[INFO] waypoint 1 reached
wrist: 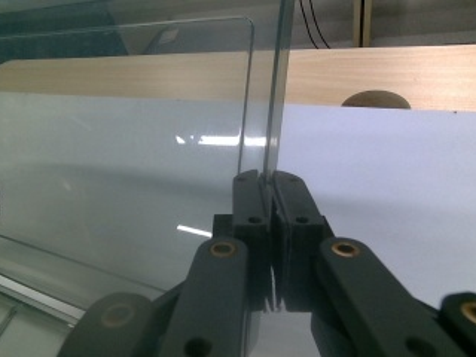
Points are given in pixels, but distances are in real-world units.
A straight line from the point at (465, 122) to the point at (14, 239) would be 11in long.
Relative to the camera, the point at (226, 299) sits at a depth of 2in.
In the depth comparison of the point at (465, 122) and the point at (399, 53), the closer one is the point at (465, 122).
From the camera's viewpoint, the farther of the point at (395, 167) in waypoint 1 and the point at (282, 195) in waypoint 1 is the point at (395, 167) in waypoint 1.
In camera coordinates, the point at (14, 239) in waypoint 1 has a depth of 8in.
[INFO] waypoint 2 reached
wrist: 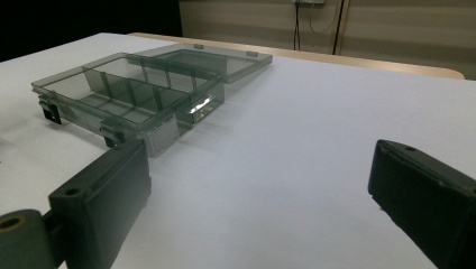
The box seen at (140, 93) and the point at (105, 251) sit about 10in from each other.
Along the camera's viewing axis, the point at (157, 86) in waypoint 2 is 10in out.
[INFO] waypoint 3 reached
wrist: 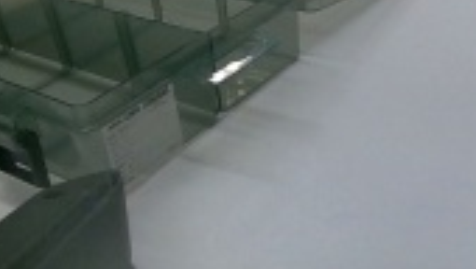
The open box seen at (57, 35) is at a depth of 12in.
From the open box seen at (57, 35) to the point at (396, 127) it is 7in.
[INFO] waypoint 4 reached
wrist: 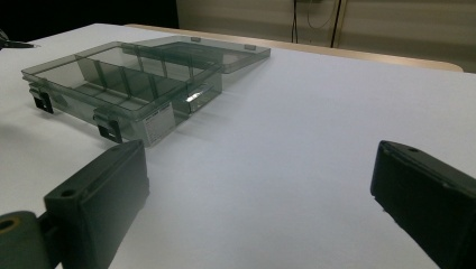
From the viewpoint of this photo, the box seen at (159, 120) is 9in away.
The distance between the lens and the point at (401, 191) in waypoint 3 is 8in.
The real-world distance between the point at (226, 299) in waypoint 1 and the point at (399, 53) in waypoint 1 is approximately 11in.
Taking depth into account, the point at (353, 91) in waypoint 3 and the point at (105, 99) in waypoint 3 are 5in apart.
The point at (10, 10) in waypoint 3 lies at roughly 13in from the camera.
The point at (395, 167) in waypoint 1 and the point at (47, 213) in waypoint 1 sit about 8in from each other.
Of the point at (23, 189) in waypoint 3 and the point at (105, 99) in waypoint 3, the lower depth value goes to the point at (105, 99) in waypoint 3.
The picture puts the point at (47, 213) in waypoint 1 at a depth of 8in.
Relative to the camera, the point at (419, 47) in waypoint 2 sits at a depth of 50in.
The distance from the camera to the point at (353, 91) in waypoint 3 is 11in.
